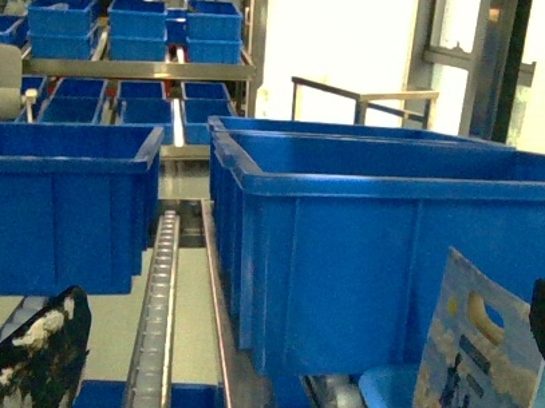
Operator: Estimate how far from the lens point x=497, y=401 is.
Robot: 29.3 cm
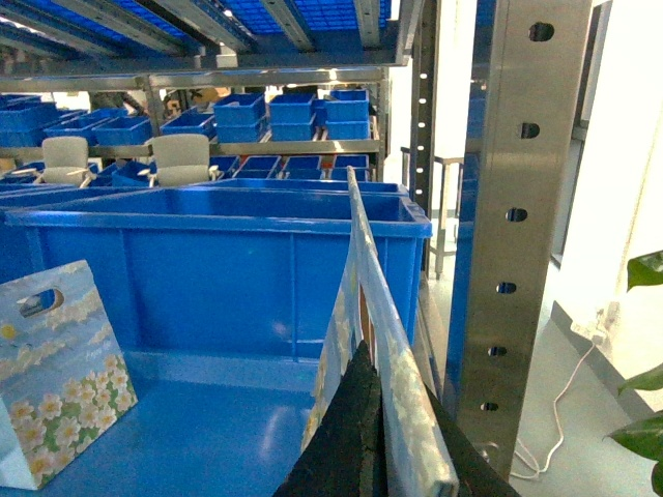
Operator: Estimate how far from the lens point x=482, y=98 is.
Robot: 23.3 cm
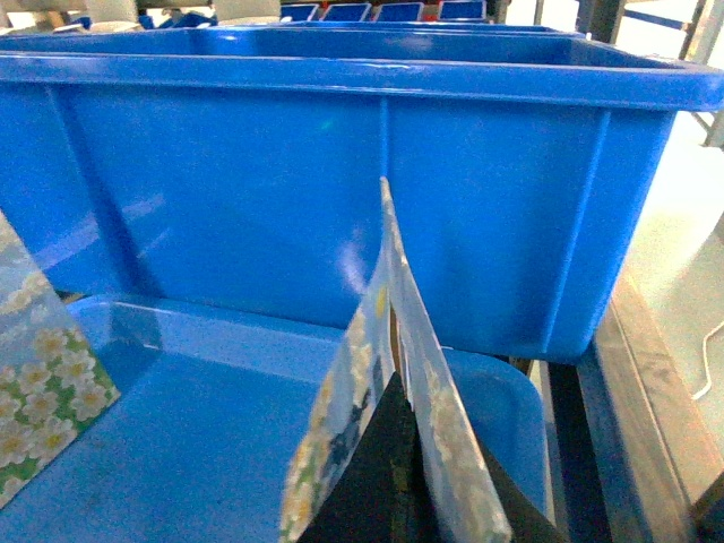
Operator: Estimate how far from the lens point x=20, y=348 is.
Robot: 22.7 cm
